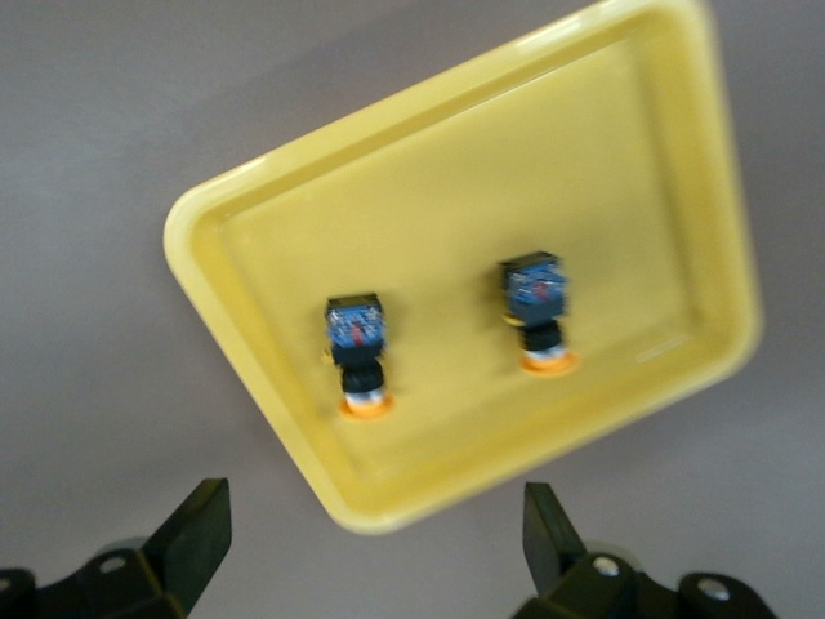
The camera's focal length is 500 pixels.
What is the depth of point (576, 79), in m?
0.304
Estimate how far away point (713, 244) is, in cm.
33.4
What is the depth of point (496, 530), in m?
0.411
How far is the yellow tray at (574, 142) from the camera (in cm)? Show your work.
Physical size ≈ 33.0 cm
Edges: (244, 380), (732, 158)
Size in pixels = √((732 - 244)² + (380 - 158)²) = 536 px
Depth = focal length · physical size / size in pixels = 500 · 33.0 / 536 = 30.8 cm
